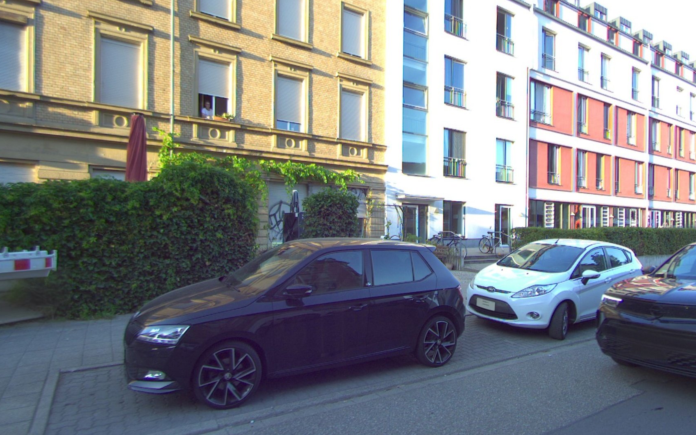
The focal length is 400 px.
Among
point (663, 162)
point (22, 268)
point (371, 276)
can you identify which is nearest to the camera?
point (371, 276)

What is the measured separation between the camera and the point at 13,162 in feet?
39.9

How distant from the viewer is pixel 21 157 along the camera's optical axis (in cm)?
1211

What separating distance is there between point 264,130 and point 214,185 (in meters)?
8.31

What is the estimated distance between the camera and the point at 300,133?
53.8ft

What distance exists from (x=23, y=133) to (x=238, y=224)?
28.1 ft

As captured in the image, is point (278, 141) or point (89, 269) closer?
point (89, 269)

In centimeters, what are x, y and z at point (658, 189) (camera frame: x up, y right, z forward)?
(225, 2552, 3238)

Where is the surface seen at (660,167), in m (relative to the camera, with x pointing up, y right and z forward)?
(3.96, 25.94, 32.69)

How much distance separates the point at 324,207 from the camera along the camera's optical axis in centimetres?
914

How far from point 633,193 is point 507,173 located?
1479 cm

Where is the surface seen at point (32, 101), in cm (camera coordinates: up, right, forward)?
(325, -918, 1217)

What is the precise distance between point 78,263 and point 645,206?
37.6 m

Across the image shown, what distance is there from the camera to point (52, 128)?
12242mm

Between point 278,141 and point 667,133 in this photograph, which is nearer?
point 278,141

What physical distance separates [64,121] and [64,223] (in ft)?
25.0

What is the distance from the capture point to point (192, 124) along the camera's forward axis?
14.4 m

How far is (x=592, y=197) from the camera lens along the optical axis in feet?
89.9

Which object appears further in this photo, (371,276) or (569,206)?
(569,206)

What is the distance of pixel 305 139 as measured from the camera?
16.6 metres

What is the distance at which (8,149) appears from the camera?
11.9 m

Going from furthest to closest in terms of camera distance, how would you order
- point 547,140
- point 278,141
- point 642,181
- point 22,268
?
1. point 642,181
2. point 547,140
3. point 278,141
4. point 22,268

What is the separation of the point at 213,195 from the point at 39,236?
2.73 m
